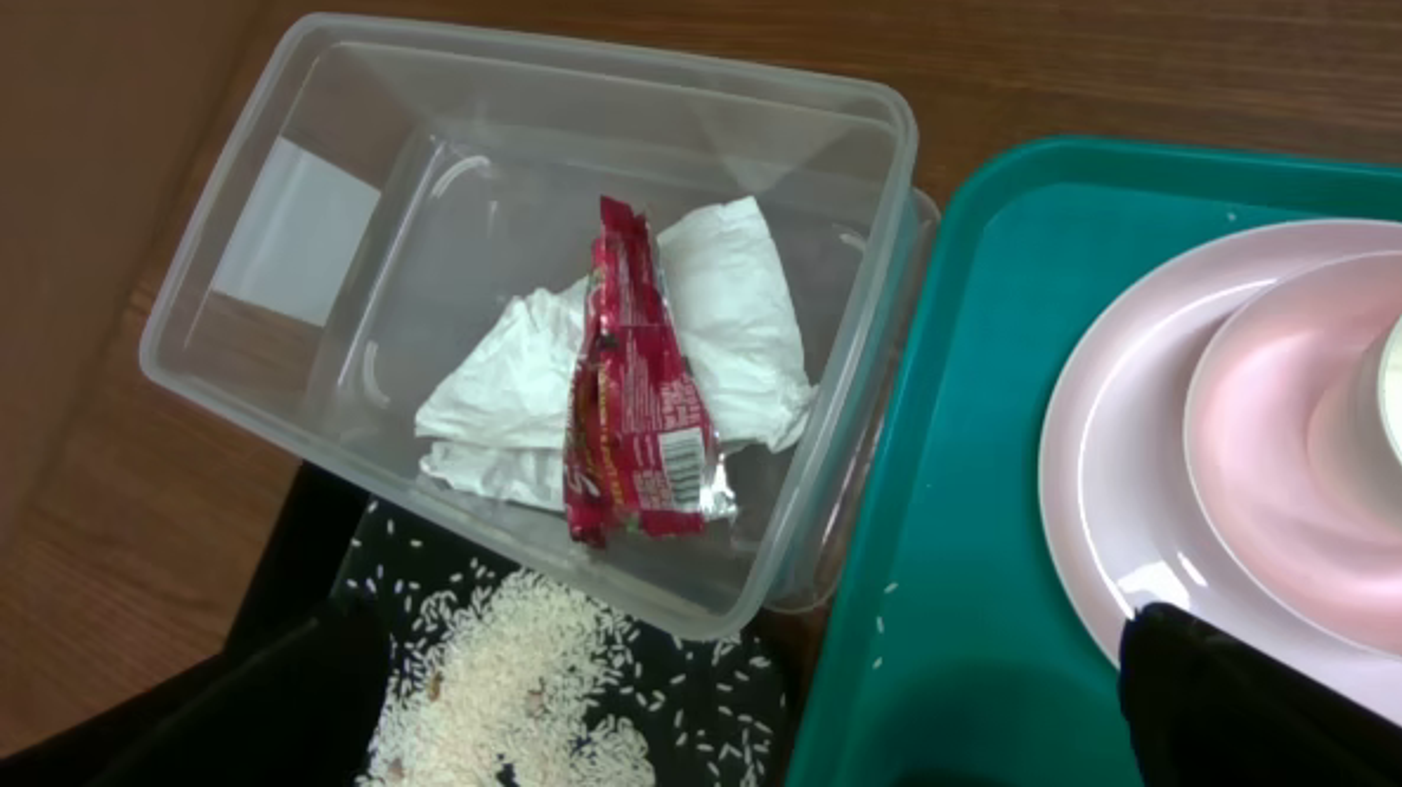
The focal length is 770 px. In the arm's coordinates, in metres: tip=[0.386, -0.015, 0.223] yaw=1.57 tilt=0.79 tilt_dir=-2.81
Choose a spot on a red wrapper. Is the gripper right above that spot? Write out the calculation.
Red wrapper: pixel (644, 478)
Where the gripper would land: (934, 602)
Error right in the image ≈ -0.101 m
Error up in the image ≈ 0.045 m
Image right, in the arm's axes = (cos(yaw), sin(yaw)) = (cos(1.57), sin(1.57)) = (0.001, 1.000)
Image up, in the arm's axes = (-sin(yaw), cos(yaw)) = (-1.000, 0.001)
Move = error right × image right + error up × image up = -0.101 × (0.001, 1.000) + 0.045 × (-1.000, 0.001) = (-0.045, -0.101) m
Target = tip + move = (0.386, -0.015) + (-0.045, -0.101) = (0.341, -0.116) m
Distance to move = √((-0.045)² + (-0.101)²) = 0.111 m
Lined up (within 0.02 m)? 0.111 ≥ 0.02, so no
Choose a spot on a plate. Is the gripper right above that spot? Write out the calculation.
Plate: pixel (1138, 551)
Where the gripper would land: (934, 602)
Error right in the image ≈ 0.073 m
Error up in the image ≈ 0.018 m
Image right, in the arm's axes = (cos(yaw), sin(yaw)) = (cos(1.57), sin(1.57)) = (0.001, 1.000)
Image up, in the arm's axes = (-sin(yaw), cos(yaw)) = (-1.000, 0.001)
Move = error right × image right + error up × image up = 0.073 × (0.001, 1.000) + 0.018 × (-1.000, 0.001) = (-0.018, 0.073) m
Target = tip + move = (0.386, -0.015) + (-0.018, 0.073) = (0.368, 0.058) m
Distance to move = √((-0.018)² + 0.073²) = 0.075 m
Lined up (within 0.02 m)? 0.075 ≥ 0.02, so no
